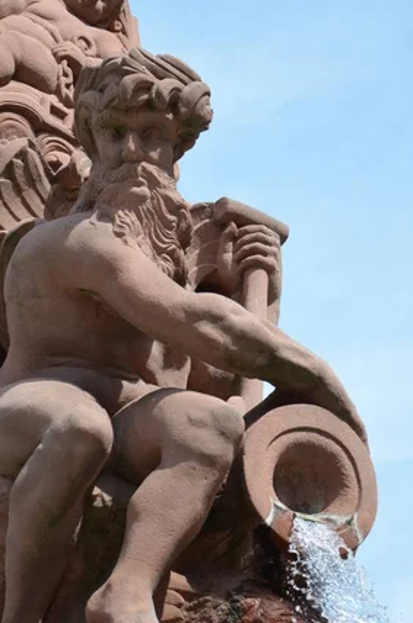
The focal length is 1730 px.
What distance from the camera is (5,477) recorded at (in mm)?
5862

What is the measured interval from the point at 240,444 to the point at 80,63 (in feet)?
8.40

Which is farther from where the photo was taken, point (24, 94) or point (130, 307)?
point (24, 94)

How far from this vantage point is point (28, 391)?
19.1 feet

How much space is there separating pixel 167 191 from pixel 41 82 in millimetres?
1662

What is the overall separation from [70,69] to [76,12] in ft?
1.38

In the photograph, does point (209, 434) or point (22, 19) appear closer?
point (209, 434)

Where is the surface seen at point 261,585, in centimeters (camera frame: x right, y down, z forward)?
(19, 93, 586)

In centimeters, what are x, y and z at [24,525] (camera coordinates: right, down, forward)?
(-59, 70, 559)

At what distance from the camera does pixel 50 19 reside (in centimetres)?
779

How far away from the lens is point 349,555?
5944 mm

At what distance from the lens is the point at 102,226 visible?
19.5 ft

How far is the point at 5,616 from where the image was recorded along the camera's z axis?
5682mm

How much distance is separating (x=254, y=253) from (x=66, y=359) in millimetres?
1112

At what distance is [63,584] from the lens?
5.81 metres

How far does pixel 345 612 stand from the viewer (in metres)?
5.86

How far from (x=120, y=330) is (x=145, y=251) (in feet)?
1.14

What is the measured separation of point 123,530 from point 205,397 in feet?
1.76

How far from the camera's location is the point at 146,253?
5999 millimetres

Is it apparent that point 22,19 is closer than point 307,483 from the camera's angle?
No

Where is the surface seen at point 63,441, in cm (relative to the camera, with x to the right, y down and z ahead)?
(-46, 42, 554)
